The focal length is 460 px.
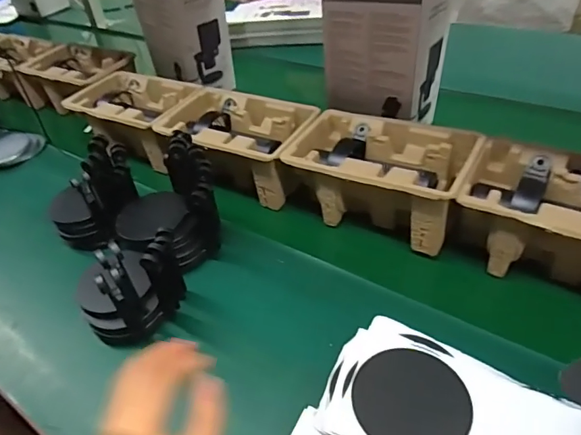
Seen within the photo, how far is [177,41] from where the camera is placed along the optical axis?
878mm

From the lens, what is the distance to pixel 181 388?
0.314 metres

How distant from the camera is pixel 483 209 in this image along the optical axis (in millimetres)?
512

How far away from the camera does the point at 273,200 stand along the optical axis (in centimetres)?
68.3

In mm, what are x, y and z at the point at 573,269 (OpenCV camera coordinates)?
(314, 58, 536)

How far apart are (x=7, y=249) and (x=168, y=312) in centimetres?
34.1

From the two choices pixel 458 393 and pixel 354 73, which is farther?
pixel 354 73

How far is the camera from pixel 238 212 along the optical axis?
2.440 ft

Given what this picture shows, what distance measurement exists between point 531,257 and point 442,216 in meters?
0.120

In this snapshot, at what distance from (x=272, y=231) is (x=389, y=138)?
0.772 ft

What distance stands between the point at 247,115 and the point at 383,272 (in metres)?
0.311

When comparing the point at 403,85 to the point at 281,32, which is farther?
the point at 281,32

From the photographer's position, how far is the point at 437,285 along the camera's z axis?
0.606 meters

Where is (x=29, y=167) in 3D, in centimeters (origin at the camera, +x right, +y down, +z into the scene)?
(-49.8, -9.6, 83.7)

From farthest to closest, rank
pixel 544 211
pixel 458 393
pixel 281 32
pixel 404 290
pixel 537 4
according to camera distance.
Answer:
pixel 537 4 → pixel 281 32 → pixel 404 290 → pixel 544 211 → pixel 458 393

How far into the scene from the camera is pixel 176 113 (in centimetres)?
71.8

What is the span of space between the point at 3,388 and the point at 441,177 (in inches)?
22.87

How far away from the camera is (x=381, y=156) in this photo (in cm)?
62.9

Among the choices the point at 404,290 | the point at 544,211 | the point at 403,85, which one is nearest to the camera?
the point at 544,211

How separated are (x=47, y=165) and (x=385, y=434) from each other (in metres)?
0.775

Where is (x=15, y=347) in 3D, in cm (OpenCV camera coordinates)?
(-33.7, 15.9, 53.5)

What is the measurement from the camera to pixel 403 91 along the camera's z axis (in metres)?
0.708

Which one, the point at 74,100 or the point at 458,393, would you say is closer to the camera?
the point at 458,393
